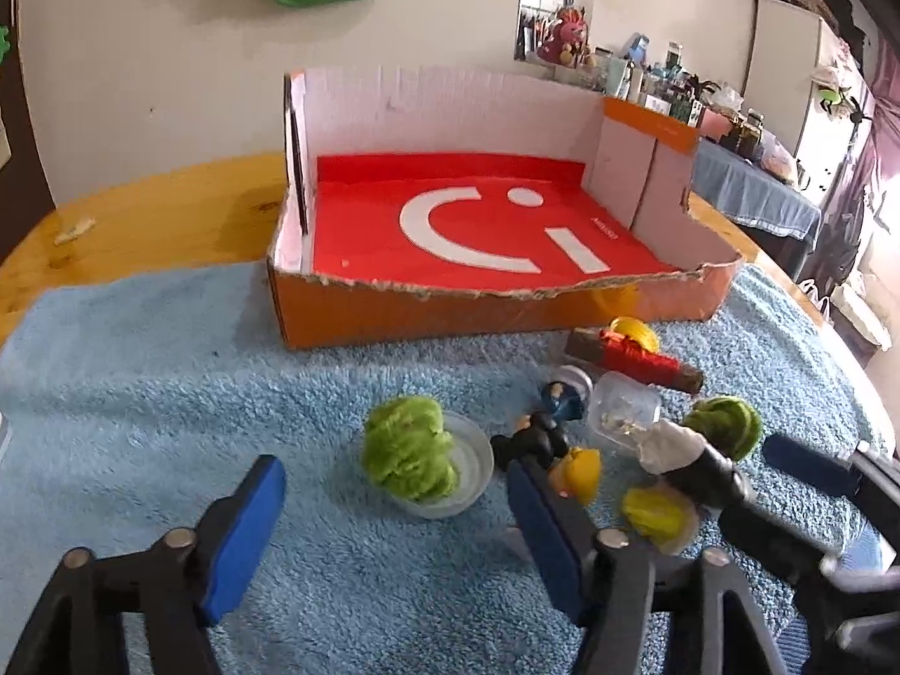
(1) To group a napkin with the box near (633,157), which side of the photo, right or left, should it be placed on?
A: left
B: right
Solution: B
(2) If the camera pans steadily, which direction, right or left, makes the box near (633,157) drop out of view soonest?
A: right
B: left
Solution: B
